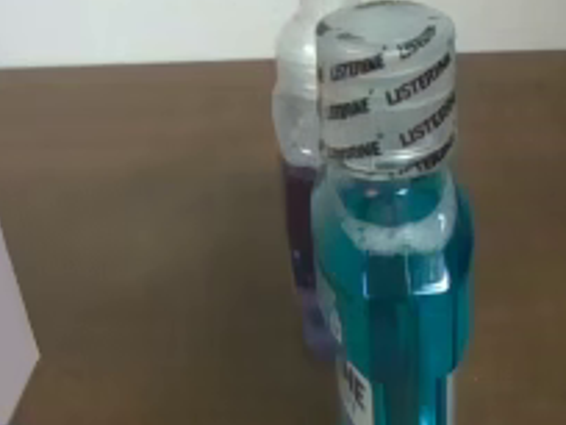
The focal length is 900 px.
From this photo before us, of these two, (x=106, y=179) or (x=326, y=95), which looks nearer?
(x=326, y=95)

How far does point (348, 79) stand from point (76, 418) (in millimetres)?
216

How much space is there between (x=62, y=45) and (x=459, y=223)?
491mm

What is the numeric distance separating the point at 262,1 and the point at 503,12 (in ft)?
0.545

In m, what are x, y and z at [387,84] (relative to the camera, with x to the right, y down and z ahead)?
(0.022, -0.027, 0.190)

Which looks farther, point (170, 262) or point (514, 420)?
point (170, 262)

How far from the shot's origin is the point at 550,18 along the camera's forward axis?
0.606 m

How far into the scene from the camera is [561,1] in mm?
599

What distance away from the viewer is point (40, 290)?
433mm

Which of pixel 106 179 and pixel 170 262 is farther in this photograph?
pixel 106 179

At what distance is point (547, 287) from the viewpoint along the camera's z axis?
0.390m

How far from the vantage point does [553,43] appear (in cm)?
61.5

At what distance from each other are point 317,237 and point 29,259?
0.873 ft

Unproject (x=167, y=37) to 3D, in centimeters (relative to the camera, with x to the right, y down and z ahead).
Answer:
(-7.5, -12.1, 64.0)

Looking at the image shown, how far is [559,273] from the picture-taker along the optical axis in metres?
0.397

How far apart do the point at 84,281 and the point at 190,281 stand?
0.047 m

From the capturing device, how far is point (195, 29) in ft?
2.081

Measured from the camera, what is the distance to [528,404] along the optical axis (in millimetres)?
334

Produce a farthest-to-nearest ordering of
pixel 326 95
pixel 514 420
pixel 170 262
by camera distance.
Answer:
1. pixel 170 262
2. pixel 514 420
3. pixel 326 95

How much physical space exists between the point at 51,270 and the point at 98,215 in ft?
0.154

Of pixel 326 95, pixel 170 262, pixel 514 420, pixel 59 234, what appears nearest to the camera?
pixel 326 95

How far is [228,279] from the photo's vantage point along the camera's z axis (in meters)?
0.424

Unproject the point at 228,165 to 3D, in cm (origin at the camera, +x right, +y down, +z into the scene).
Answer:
(-2.7, -2.7, 51.6)
